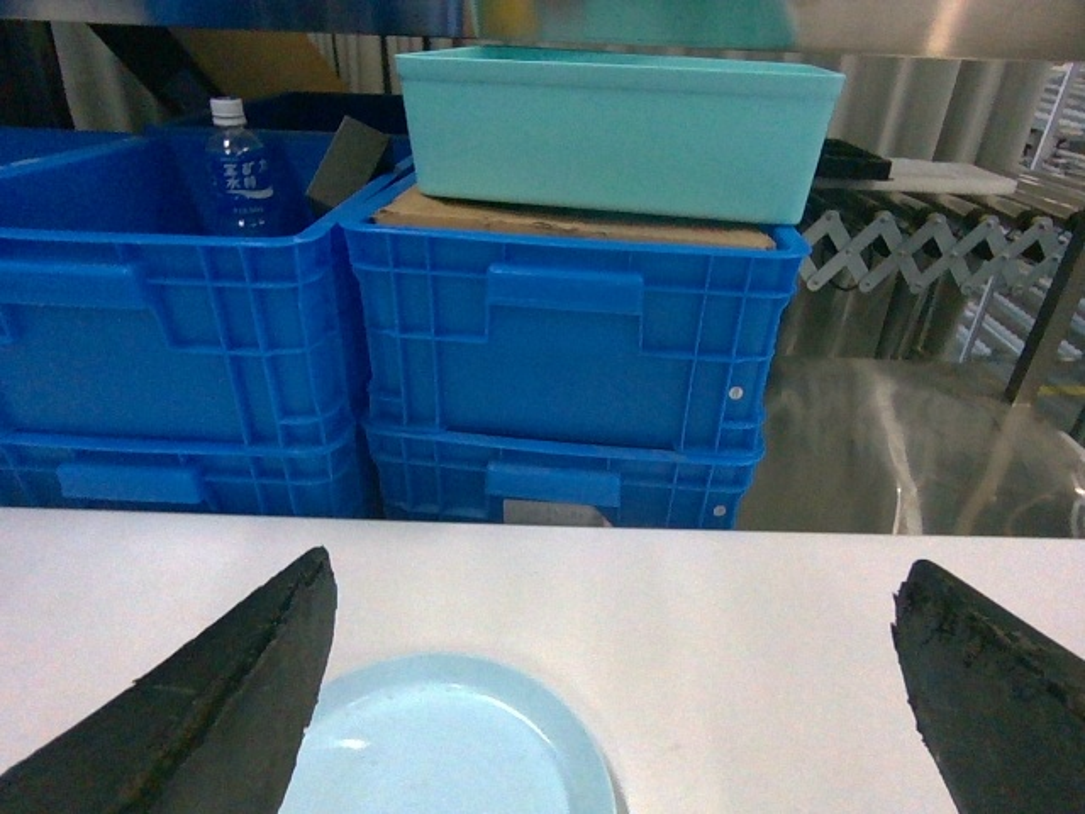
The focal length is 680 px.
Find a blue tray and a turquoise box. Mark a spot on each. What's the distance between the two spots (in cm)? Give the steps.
Blue tray: at (441, 745), depth ≈ 34.9 cm
Turquoise box: at (619, 128), depth ≈ 48.5 cm
Gap in the image plane ≈ 39.1 cm
Depth gap = 48.5 - 34.9 = 13.6 cm
Straight-line distance = sqrt(gap in the image plane^2 + depth gap^2) = sqrt(39.1^2 + 13.6^2) = 41.4 cm
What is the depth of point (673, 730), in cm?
36.4
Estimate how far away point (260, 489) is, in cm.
51.5
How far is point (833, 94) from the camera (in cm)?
45.4
